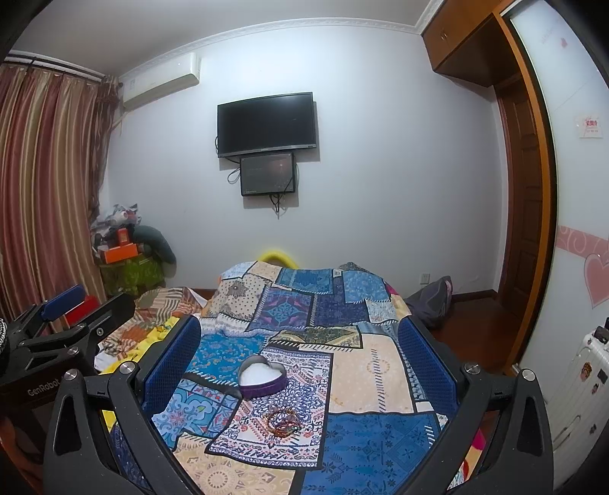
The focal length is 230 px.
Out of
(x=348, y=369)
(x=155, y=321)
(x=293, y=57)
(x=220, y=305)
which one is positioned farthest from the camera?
(x=293, y=57)

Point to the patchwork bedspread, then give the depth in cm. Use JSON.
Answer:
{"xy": [377, 377], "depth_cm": 42.5}

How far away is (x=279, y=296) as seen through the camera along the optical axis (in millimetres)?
917

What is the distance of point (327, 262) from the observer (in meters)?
1.76

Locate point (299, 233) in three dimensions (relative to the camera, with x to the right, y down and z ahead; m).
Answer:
(0.020, -0.137, 1.725)

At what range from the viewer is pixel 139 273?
4.999ft

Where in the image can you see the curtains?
[46, 190]

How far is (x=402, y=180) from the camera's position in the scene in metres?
1.55

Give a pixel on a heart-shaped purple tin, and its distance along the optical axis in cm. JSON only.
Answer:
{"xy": [262, 377], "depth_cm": 41.9}

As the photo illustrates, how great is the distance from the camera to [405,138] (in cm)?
147.4

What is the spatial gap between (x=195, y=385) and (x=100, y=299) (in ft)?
5.93

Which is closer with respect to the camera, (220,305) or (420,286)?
(220,305)

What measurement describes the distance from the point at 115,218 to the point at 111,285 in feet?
1.82

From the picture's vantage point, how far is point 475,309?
156.1 cm

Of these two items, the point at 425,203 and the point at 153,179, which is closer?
the point at 425,203

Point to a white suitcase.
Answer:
[582,385]

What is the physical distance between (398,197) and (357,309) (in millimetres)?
1101

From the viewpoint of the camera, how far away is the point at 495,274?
1636 mm

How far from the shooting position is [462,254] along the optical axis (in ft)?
5.36

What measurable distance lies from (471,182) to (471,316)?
1099mm

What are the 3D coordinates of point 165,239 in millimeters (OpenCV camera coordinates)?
(-1083, -103, 1717)
